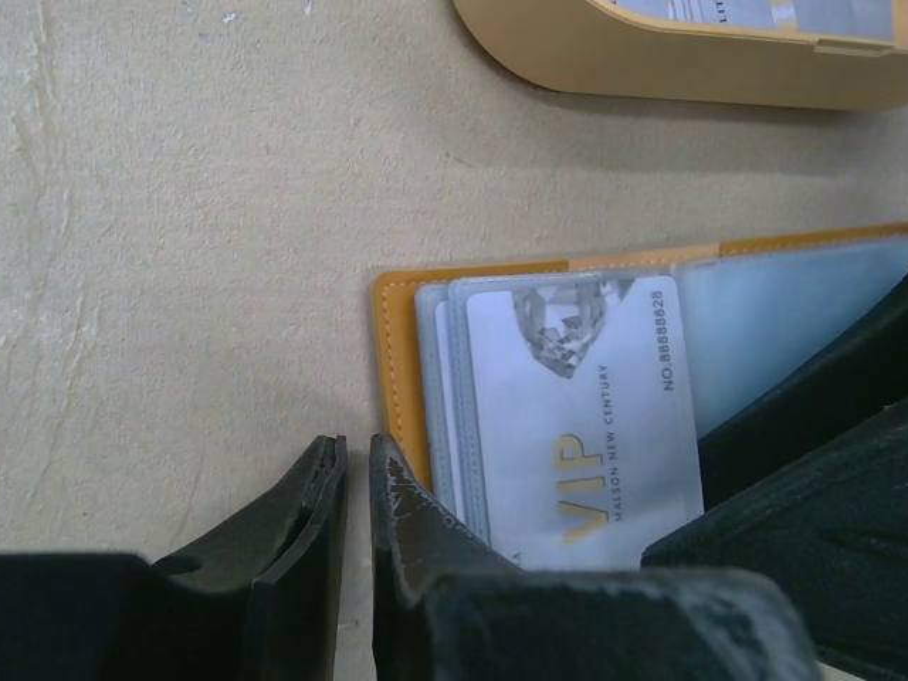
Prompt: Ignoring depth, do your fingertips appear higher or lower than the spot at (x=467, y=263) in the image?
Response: lower

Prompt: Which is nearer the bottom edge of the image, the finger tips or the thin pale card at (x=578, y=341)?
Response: the finger tips

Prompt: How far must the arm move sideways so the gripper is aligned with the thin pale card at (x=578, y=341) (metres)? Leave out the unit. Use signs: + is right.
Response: 0.054

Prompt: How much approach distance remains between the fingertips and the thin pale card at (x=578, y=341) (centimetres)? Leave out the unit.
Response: 2.0

